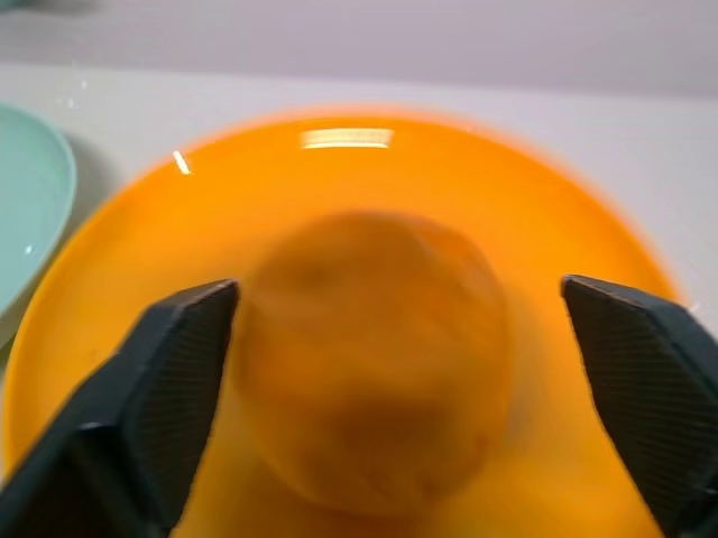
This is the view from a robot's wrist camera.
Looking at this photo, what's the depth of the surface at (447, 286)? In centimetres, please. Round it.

10 centimetres.

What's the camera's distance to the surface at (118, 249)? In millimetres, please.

163 millimetres.

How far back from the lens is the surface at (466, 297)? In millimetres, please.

98 millimetres.

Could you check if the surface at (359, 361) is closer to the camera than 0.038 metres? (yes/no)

No.

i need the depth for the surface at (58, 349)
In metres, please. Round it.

0.14 metres.

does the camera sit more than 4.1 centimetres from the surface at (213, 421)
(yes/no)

Yes.

